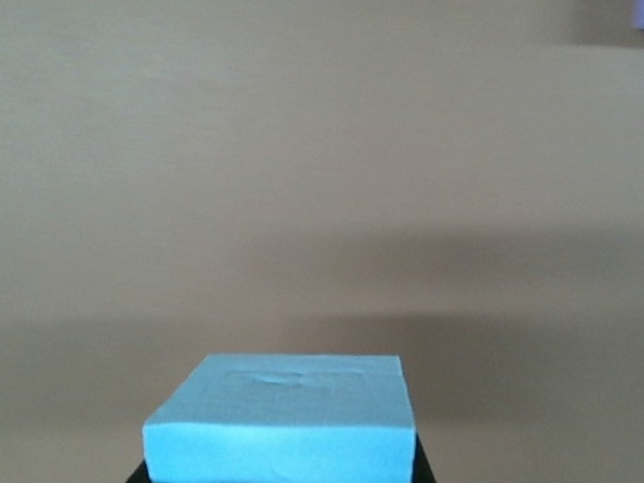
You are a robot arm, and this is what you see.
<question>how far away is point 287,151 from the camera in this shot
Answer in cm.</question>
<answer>31.0</answer>
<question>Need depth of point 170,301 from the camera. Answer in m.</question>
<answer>0.324</answer>
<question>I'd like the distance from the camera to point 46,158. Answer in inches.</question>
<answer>12.3</answer>
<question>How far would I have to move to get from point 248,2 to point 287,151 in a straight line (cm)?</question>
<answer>8.1</answer>
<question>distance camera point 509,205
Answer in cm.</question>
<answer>31.3</answer>
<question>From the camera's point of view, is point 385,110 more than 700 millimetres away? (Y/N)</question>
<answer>N</answer>
